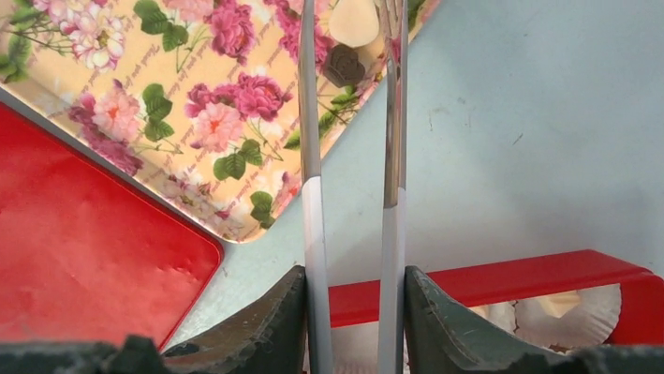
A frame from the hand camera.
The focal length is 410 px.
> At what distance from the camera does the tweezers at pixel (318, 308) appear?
13.3 cm
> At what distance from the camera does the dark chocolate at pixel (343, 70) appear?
26.9 cm
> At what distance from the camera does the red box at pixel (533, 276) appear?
26.7 cm
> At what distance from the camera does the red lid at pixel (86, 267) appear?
28.2 cm
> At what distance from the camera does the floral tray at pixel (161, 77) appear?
26.3 cm
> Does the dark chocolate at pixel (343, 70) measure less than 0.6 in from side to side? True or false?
false
